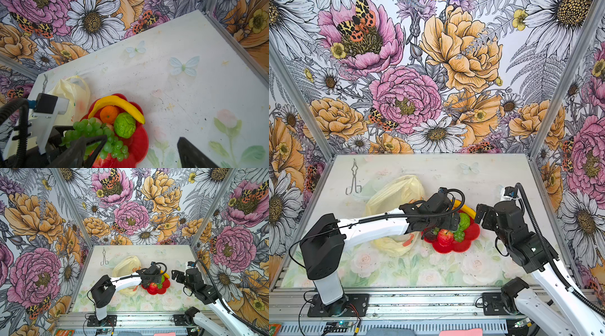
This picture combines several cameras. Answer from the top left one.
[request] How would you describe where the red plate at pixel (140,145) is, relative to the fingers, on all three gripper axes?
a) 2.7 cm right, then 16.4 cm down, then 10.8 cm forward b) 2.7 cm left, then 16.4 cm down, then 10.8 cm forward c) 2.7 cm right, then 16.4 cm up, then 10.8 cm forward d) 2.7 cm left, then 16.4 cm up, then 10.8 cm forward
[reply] a
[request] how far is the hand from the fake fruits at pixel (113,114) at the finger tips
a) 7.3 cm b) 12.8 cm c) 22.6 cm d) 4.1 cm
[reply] c
